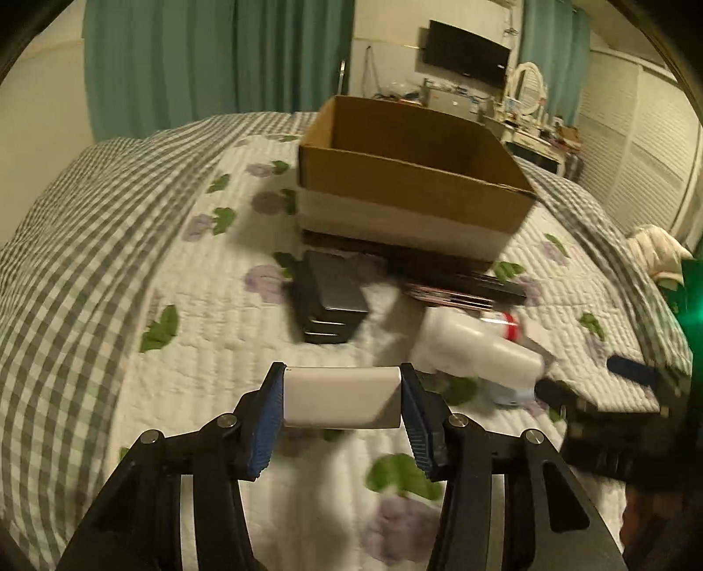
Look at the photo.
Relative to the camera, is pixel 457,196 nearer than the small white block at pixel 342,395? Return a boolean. false
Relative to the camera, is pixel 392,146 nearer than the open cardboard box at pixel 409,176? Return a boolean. false
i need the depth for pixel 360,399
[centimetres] 10.4 cm
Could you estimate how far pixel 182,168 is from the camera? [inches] 10.4 in
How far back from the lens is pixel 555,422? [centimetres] 15.6 cm
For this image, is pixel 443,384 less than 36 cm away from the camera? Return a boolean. true
